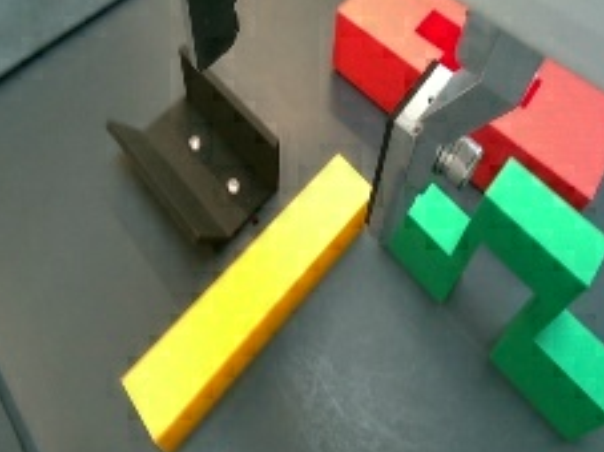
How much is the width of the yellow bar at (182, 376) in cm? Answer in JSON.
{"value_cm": 5.1}
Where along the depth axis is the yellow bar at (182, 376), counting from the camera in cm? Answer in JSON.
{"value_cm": 25.5}
